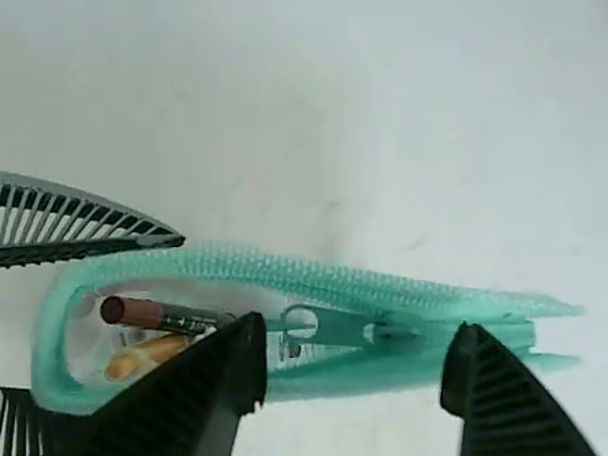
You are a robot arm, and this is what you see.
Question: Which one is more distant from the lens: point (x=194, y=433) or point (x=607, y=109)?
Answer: Point (x=607, y=109)

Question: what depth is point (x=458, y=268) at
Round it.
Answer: 35 centimetres

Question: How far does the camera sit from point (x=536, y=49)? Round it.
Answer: 39 centimetres

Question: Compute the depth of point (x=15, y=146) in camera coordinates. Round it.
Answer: 32 centimetres

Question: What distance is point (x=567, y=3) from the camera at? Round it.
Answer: 40 centimetres

